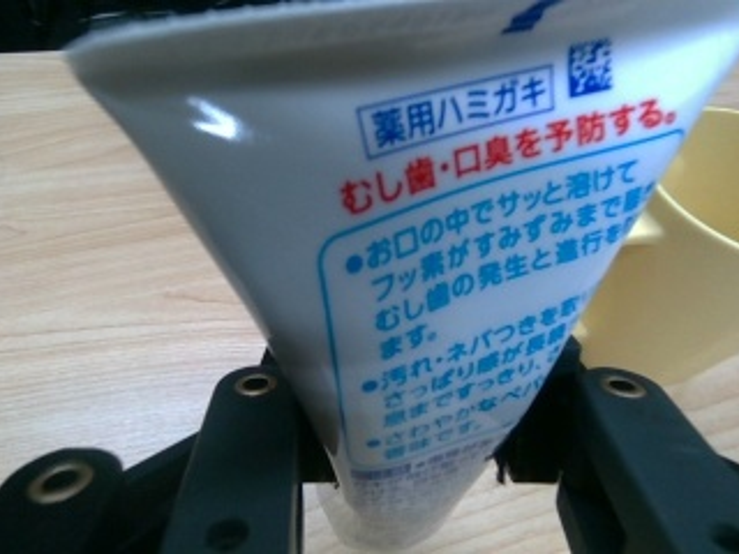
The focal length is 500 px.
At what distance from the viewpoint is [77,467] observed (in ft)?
0.195

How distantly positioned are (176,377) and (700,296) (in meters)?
0.205

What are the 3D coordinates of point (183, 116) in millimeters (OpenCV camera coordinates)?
(-15, -13, 41)

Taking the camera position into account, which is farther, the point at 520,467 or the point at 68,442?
the point at 68,442

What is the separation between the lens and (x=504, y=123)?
4.5 cm

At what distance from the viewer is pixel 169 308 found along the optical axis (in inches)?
9.29

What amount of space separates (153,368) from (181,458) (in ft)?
0.540

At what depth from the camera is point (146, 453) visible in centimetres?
19.5

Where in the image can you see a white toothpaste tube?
(426, 231)

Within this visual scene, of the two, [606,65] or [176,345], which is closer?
[606,65]

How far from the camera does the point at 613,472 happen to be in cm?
6.2

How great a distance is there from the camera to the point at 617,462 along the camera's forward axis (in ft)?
0.199

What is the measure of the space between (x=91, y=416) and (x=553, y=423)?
18.9 cm

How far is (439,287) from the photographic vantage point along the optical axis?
0.176 feet

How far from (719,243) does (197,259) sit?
0.221m

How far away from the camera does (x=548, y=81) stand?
45 millimetres

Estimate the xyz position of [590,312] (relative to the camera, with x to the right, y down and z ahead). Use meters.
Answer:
(0.097, 0.016, 0.222)

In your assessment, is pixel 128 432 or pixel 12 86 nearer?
pixel 128 432
